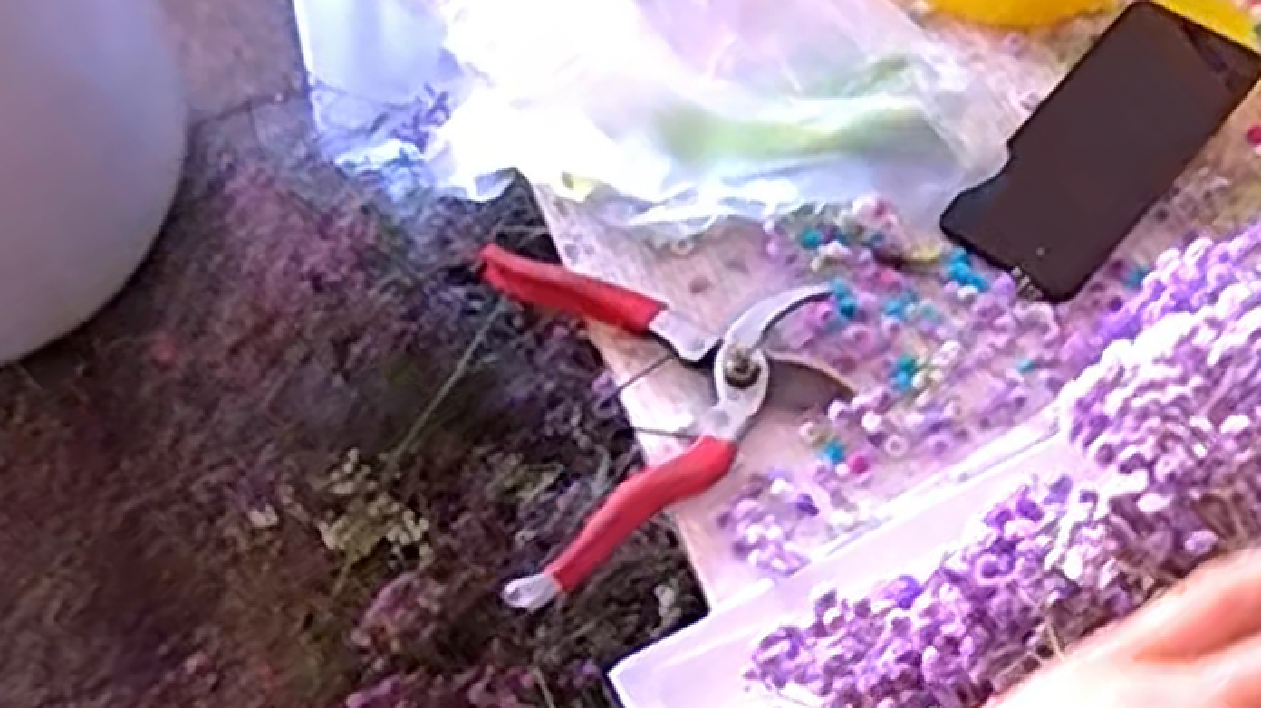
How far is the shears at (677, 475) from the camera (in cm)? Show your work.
Opposite edges: (494, 288), (830, 290)
Real span parallel to the image plane ≈ 14.8 cm
Span in pixels = √((830 - 494)² + (290 - 288)²) = 336 px
Focal length ≈ 1320 px
Depth = focal length × real span / span in pixels = 1320 × 14.8 / 336 = 58.1 cm
